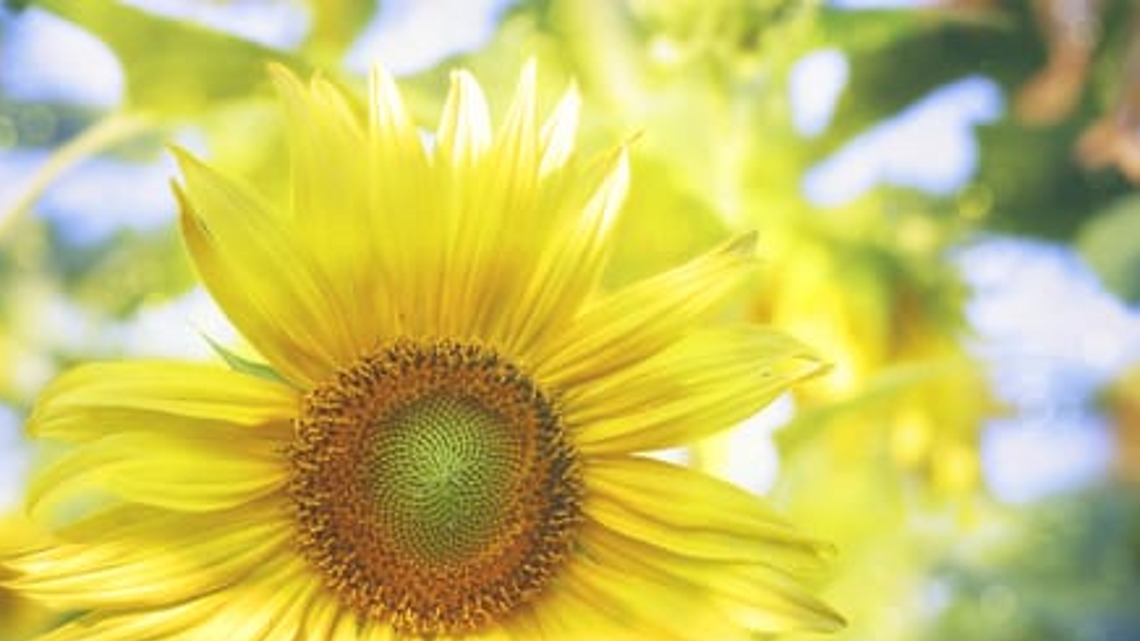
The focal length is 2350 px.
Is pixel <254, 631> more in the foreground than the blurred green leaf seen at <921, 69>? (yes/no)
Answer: yes
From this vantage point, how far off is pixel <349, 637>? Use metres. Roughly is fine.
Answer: 0.67
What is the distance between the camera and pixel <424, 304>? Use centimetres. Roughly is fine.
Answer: 68
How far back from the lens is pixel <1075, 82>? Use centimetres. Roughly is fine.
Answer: 100
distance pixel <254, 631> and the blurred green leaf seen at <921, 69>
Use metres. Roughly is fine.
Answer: 0.45
